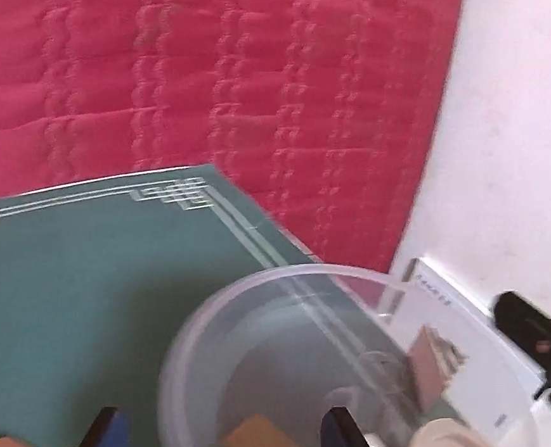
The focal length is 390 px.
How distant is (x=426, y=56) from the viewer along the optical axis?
63.3 centimetres

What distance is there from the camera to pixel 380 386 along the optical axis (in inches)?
9.05

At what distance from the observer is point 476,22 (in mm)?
635

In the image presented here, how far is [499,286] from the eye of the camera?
2.281ft

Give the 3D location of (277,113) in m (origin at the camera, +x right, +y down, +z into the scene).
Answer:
(0.005, -0.154, 0.529)

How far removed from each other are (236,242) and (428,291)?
0.632 m

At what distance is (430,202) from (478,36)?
0.384 metres

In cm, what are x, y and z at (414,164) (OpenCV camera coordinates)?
(28.2, -13.0, 76.0)

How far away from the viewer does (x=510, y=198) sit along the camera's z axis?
66.1 centimetres

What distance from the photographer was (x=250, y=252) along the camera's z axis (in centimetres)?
33.6

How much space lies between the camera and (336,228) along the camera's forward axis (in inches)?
27.58

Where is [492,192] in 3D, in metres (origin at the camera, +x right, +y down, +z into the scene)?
(0.430, -0.083, 0.691)

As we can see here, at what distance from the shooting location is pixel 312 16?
482 millimetres

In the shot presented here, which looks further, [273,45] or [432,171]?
[432,171]

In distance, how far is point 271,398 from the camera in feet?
0.676

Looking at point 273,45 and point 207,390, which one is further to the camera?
point 273,45

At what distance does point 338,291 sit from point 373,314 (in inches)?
1.38

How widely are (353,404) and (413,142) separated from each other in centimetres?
62.1

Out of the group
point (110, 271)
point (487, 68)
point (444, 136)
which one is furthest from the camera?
point (444, 136)

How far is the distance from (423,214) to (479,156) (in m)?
0.197

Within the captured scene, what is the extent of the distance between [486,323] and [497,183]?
0.924 ft

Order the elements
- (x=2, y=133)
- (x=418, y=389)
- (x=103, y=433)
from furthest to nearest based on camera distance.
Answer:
(x=2, y=133)
(x=418, y=389)
(x=103, y=433)

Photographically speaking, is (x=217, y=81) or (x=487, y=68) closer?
(x=217, y=81)
